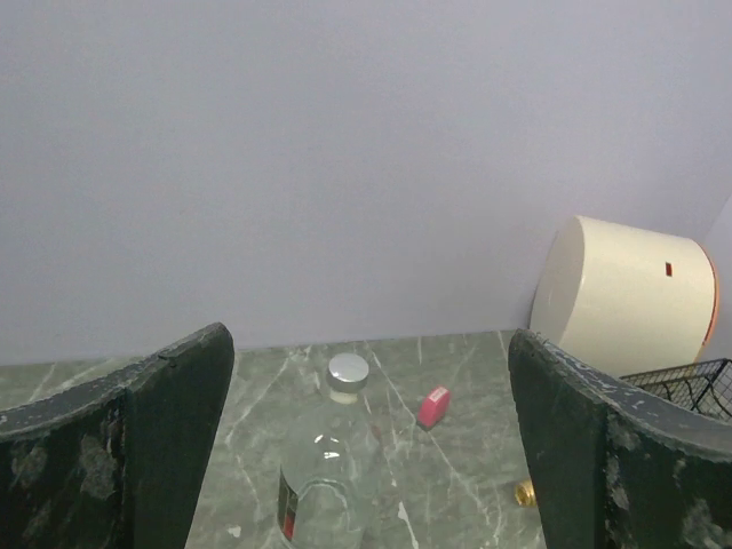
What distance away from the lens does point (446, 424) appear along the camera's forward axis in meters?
0.659

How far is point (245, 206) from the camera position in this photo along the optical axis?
0.620m

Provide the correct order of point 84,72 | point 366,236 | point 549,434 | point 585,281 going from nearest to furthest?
point 549,434 < point 84,72 < point 585,281 < point 366,236

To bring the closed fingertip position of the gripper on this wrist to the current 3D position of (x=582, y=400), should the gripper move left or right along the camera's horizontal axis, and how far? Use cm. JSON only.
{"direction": "right", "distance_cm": 4.1}

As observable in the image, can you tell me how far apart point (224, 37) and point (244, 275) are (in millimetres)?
290

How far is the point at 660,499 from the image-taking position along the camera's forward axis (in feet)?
0.220

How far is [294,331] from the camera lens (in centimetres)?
73.7

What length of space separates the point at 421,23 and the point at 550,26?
168mm

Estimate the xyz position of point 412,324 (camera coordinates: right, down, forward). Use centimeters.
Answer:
(7.5, 8.0, 79.2)

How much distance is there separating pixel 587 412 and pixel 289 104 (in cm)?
53.9

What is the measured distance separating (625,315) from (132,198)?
0.611 meters

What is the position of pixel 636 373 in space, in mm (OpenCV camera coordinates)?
(359, 131, 633)

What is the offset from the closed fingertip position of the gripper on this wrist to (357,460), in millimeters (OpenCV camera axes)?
(-8, 143, 278)

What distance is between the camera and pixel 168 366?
0.352 ft

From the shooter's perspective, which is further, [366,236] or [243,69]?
[366,236]

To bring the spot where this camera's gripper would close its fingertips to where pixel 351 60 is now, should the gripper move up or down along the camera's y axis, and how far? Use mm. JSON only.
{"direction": "up", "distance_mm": 260}

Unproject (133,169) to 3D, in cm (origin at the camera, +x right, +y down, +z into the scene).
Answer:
(-26.0, -11.7, 56.4)

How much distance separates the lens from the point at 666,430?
0.236ft

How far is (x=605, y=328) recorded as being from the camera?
61.3 cm

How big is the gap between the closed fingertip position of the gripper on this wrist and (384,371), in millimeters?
589

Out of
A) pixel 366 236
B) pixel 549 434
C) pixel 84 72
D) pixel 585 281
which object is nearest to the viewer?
pixel 549 434

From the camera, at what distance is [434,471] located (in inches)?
23.43

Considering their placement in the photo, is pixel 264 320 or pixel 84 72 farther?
pixel 264 320

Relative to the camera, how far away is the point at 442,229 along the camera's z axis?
28.01 inches

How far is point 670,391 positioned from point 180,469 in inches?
27.47

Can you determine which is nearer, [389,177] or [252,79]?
[252,79]

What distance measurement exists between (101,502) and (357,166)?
575 mm
